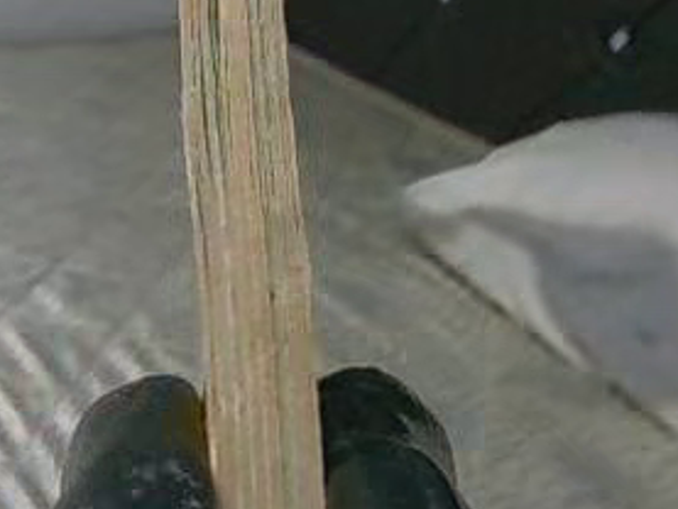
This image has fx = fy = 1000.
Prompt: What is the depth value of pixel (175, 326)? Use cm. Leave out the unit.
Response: 80.9

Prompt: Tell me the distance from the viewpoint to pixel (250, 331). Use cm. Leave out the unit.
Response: 7.8

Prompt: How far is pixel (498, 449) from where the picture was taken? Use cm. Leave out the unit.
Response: 74.1

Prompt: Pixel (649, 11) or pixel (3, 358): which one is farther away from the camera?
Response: pixel (649, 11)

